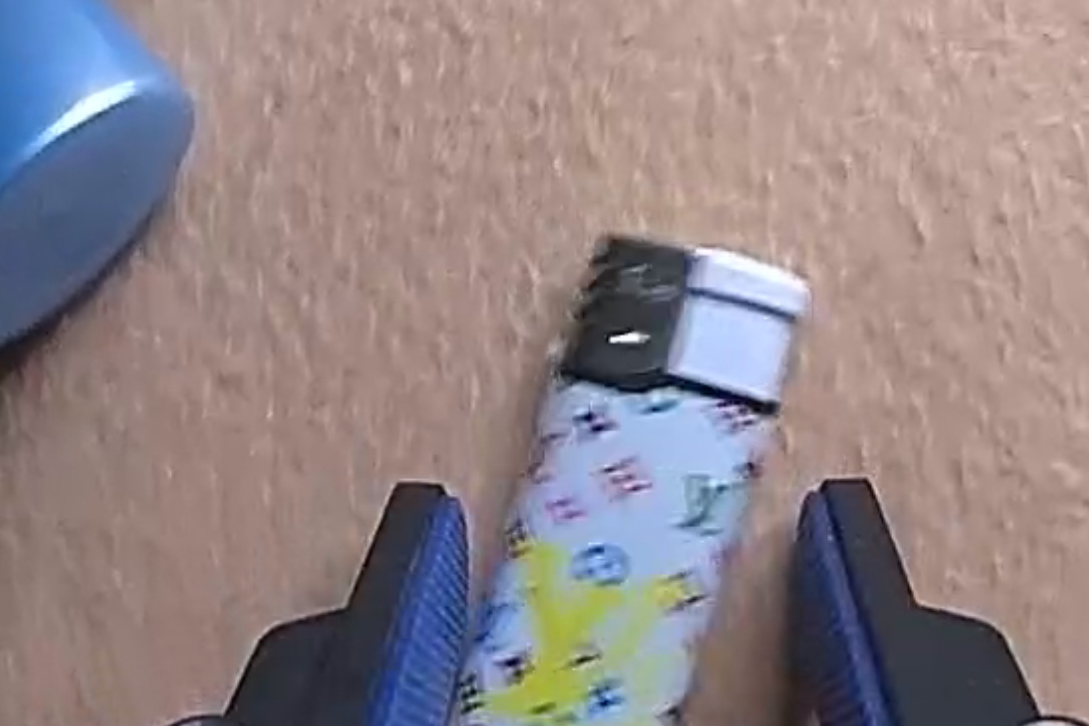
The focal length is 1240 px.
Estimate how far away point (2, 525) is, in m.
0.140
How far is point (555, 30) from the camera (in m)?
0.144
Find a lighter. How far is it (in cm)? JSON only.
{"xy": [603, 617], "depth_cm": 11.7}
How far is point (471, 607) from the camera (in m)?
0.128
